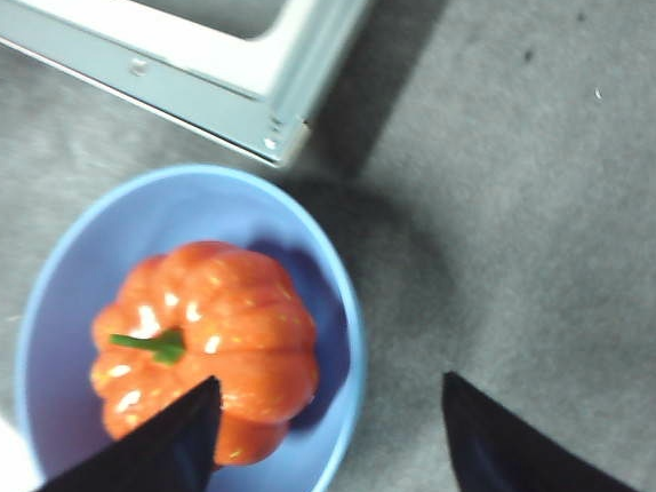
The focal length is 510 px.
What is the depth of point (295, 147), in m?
0.19
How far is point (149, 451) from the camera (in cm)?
8.6
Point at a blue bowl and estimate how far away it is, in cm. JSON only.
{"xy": [166, 208], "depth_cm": 20.9}
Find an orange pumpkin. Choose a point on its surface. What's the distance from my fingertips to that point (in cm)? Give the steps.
Where the fingertips would meet: at (333, 391), depth ≈ 12.3 cm
Orange pumpkin: at (204, 309), depth ≈ 16.8 cm
Ahead = object depth − fingertip depth = 16.8 − 12.3 = 4.5 cm
Right of the fingertips ≈ -4.2 cm
Down from the fingertips ≈ -1.6 cm
Total distance = √(ahead² + right² + down²) = √(4.5² + (-4.2)² + (-1.6)²) = 6.4 cm
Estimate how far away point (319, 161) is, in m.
0.23
